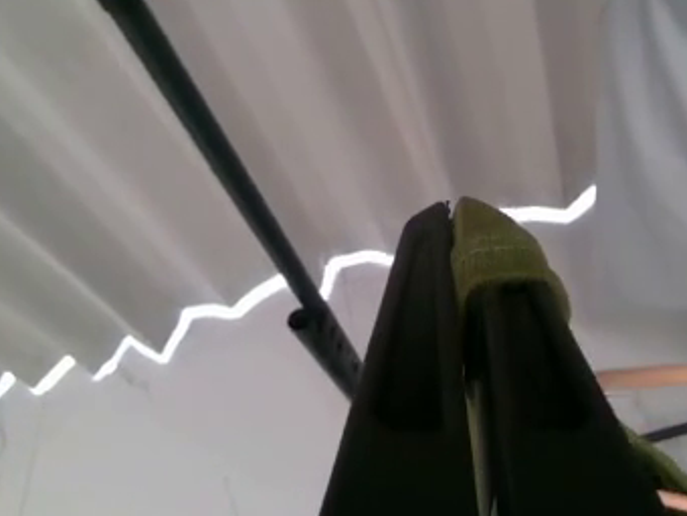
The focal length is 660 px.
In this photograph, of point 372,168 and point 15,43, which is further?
point 372,168

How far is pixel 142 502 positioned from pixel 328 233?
681mm

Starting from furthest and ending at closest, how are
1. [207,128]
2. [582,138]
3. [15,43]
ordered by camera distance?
[582,138] → [15,43] → [207,128]

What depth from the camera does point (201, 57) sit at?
3.589 ft

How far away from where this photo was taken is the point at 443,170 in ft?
4.38

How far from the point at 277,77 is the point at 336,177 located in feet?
0.85

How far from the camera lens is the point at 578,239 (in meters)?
1.42

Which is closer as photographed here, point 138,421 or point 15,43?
point 15,43

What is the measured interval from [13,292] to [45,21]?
655mm

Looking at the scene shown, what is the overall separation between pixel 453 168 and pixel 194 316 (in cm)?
73.4

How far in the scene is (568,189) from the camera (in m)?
1.42

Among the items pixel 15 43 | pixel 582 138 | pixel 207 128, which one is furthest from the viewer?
pixel 582 138

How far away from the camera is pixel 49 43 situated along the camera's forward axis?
3.409 feet

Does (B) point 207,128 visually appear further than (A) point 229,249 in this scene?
No

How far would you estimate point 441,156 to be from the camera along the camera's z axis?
1.31 metres

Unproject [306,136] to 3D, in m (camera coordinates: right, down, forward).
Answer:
(-0.068, -0.229, 1.242)

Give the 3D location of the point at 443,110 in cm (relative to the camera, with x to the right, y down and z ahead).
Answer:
(19.0, -27.7, 121.5)

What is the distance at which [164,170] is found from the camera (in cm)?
126.7

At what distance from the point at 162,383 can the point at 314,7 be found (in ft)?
3.13

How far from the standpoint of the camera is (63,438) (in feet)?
5.17

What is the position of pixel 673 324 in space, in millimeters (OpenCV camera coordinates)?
(643, 130, 1225)

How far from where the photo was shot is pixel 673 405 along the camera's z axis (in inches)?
45.44

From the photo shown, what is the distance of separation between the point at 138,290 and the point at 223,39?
67.0cm
